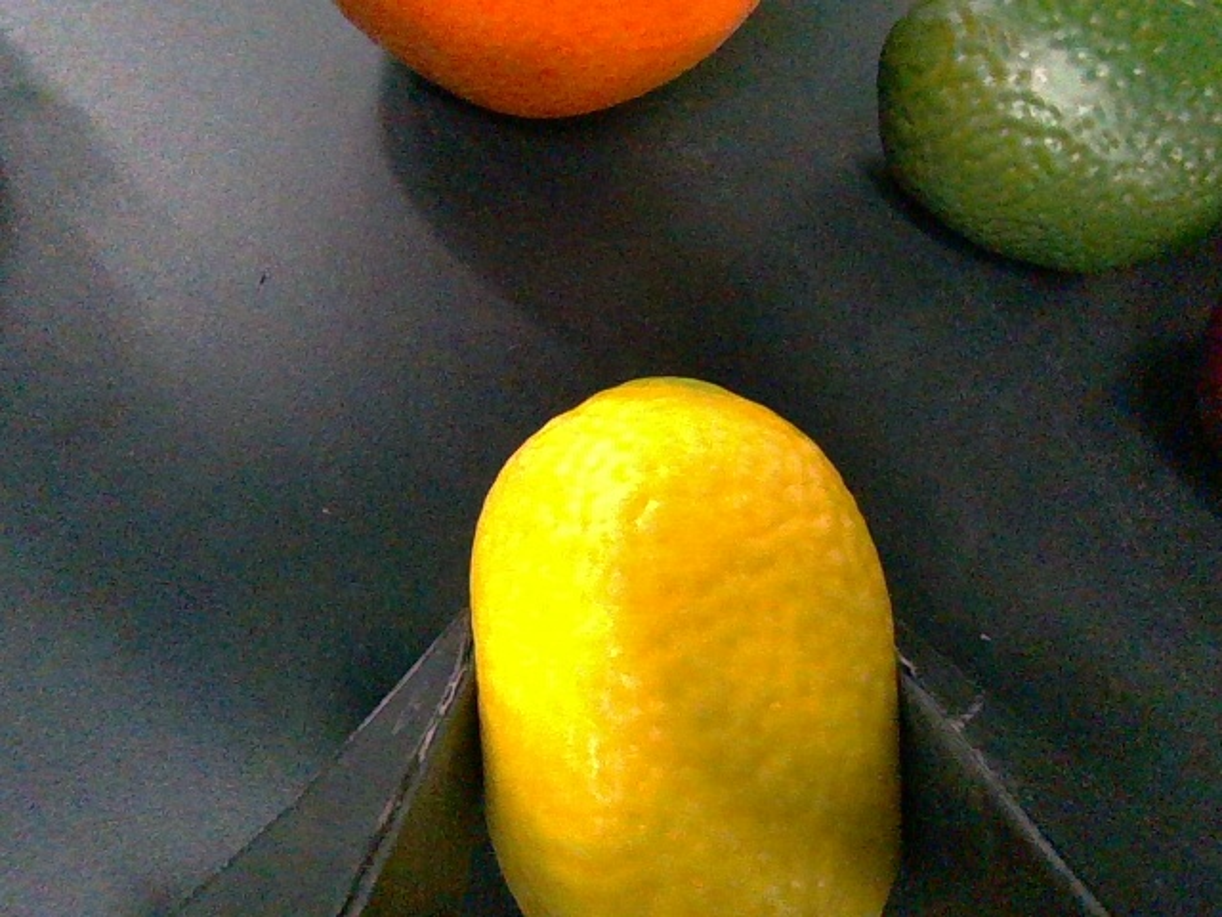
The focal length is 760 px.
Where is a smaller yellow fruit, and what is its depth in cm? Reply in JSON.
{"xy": [680, 606], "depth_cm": 7.4}
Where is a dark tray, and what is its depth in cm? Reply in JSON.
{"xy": [302, 285], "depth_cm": 15.4}
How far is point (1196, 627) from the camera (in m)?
0.146
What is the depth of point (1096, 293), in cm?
17.1
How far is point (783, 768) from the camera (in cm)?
7.2
